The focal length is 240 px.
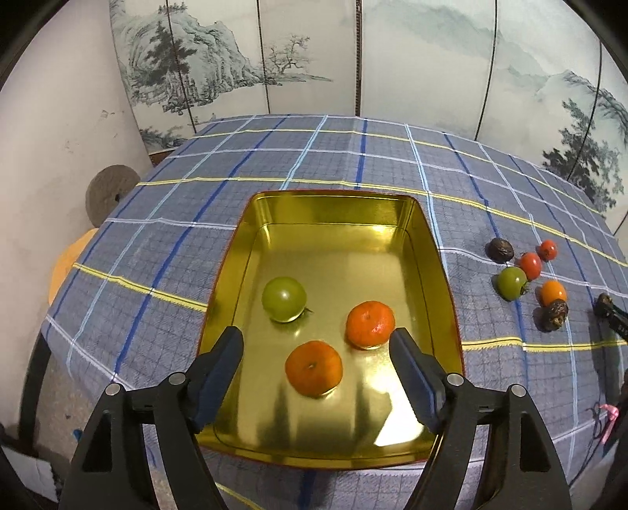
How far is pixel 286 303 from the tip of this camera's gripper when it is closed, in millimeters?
58

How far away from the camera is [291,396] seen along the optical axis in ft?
0.541

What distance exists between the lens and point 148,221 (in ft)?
1.007

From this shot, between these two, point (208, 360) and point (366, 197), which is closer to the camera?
point (208, 360)

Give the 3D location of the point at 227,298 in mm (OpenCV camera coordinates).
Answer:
(-72, 28, 191)

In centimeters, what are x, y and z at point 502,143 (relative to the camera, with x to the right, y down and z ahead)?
(75.7, -48.9, 65.6)

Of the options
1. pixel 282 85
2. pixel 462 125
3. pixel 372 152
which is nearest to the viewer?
pixel 372 152

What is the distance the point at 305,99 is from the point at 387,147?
688 millimetres

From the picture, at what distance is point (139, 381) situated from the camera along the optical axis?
16.4 centimetres

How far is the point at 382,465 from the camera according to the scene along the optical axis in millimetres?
97

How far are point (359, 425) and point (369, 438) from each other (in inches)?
0.54

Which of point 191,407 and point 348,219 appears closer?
point 191,407

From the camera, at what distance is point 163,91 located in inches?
36.06

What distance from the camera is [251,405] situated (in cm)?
16.0

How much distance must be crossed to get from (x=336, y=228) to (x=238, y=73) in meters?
1.139

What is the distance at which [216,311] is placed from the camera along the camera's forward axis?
170 millimetres

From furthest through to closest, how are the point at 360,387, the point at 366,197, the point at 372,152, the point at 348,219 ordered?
the point at 372,152, the point at 348,219, the point at 366,197, the point at 360,387

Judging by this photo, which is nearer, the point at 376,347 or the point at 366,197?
the point at 376,347

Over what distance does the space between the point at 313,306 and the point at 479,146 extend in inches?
23.46

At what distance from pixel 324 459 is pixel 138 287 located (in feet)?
0.869

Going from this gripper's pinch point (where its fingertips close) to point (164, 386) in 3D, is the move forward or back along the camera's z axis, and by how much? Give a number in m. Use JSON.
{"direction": "back", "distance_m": 0.067}

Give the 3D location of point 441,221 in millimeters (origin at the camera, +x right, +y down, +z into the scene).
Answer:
(164, -57, 278)

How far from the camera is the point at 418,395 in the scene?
7.6 centimetres

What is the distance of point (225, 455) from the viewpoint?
133 millimetres

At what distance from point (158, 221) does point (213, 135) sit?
1.105ft

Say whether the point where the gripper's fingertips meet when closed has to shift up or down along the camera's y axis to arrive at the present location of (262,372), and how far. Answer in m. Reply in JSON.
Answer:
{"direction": "down", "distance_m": 0.051}

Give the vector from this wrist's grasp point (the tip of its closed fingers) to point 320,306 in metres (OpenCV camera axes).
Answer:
(0.006, 0.002, 0.082)
